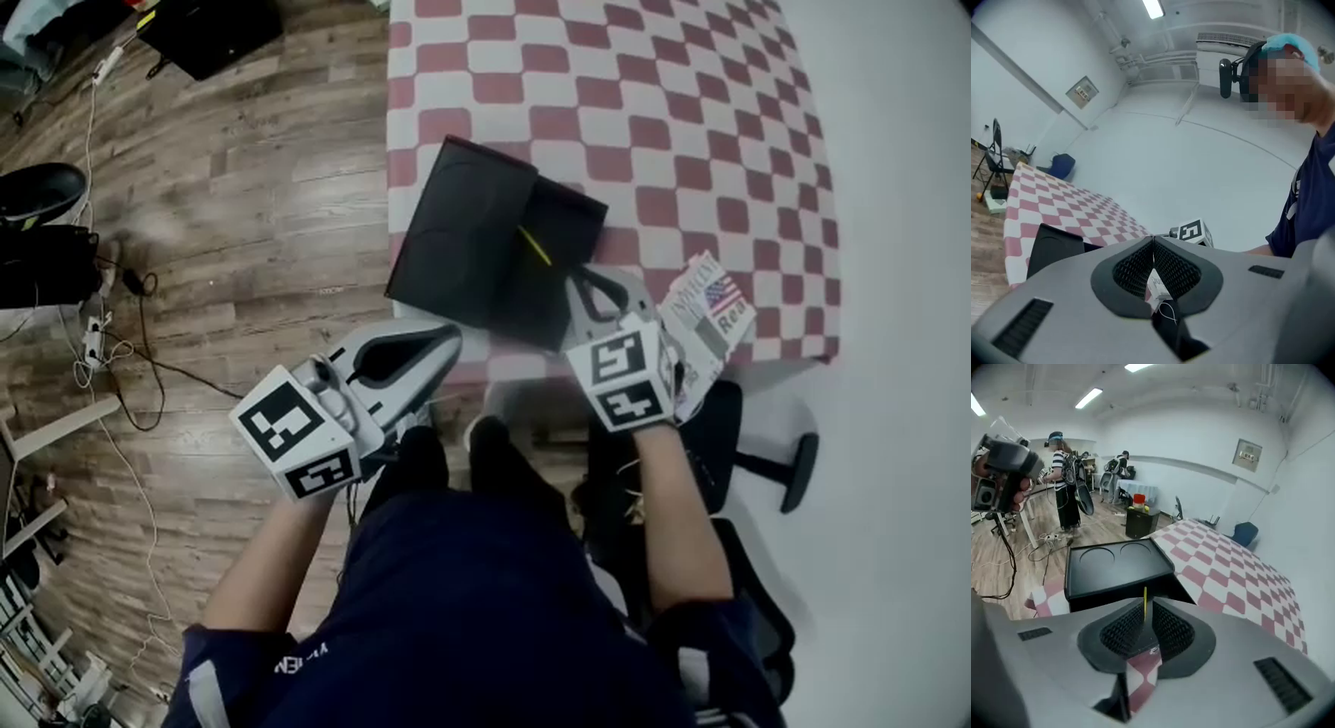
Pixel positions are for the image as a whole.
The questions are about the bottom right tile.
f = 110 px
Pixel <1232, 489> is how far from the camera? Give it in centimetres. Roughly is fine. 174cm
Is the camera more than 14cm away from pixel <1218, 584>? yes
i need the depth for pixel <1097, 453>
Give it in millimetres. 3403mm
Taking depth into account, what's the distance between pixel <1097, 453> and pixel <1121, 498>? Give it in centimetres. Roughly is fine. 276cm
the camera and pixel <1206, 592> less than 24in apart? yes
